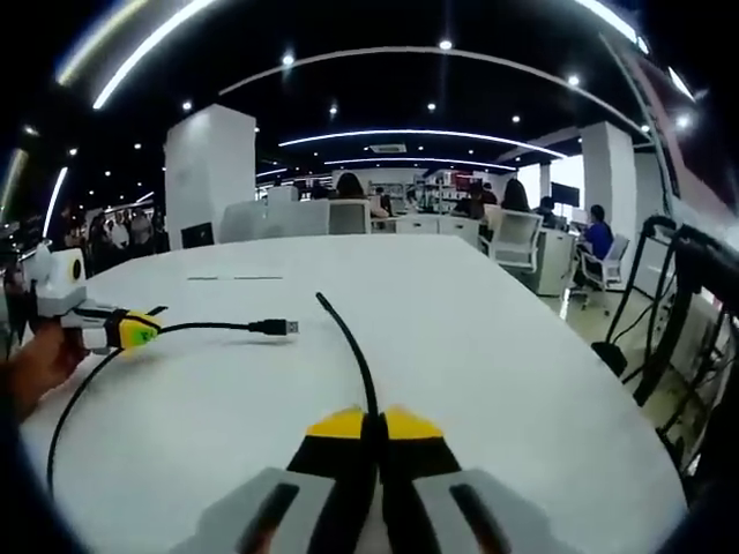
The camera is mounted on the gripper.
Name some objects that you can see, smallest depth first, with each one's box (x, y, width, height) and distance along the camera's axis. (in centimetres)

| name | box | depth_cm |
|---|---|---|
| white office chair | [218, 201, 49, 43] | 165.2 |
| white office chair | [329, 200, 42, 34] | 168.9 |
| white office chair | [479, 210, 64, 62] | 188.4 |
| white cabinet | [524, 229, 51, 68] | 207.9 |
| black computer monitor | [181, 223, 34, 26] | 220.6 |
| black computer monitor | [551, 182, 29, 26] | 289.7 |

